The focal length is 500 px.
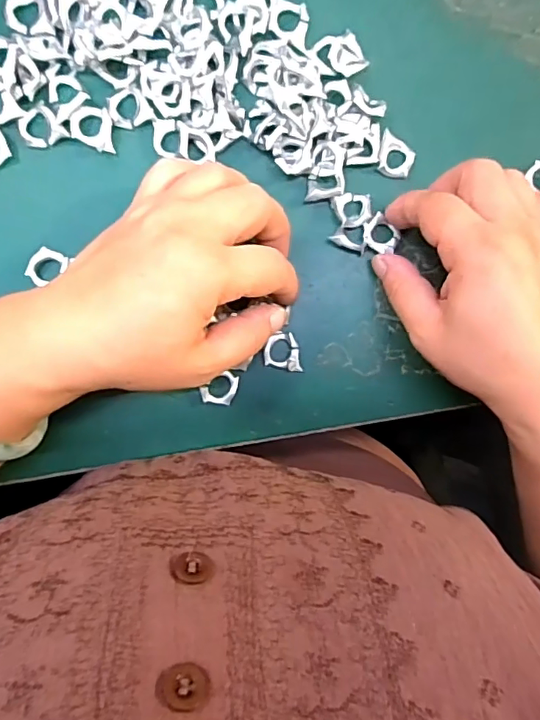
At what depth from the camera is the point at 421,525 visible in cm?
20.8

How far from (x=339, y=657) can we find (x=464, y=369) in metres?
0.137

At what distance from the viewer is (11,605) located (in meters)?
0.157

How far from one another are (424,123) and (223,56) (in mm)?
111

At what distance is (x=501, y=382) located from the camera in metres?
0.222

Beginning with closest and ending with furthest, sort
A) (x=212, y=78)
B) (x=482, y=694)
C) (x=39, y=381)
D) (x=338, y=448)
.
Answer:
1. (x=482, y=694)
2. (x=39, y=381)
3. (x=212, y=78)
4. (x=338, y=448)

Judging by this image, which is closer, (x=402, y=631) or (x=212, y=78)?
(x=402, y=631)

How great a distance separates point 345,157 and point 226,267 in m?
0.106

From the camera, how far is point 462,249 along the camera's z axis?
0.718ft

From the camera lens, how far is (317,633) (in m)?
0.160

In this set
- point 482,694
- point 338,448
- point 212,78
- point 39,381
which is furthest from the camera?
point 338,448

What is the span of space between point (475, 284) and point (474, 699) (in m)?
0.156

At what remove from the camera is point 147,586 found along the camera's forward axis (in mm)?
164

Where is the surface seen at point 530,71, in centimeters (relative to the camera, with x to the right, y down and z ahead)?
(14.5, -15.9, 27.9)

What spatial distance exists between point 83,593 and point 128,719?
0.040 meters

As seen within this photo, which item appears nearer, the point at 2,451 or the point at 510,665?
the point at 510,665

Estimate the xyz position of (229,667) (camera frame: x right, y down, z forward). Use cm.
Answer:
(-1.2, 9.4, 15.0)

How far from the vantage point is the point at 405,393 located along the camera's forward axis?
28.6 cm

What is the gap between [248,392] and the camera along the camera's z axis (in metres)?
0.278

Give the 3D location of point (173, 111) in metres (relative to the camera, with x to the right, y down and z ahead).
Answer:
(-0.048, -0.126, 0.267)

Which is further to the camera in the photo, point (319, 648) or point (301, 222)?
point (301, 222)

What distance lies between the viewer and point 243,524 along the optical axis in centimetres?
19.3

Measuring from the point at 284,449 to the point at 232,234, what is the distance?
141 millimetres
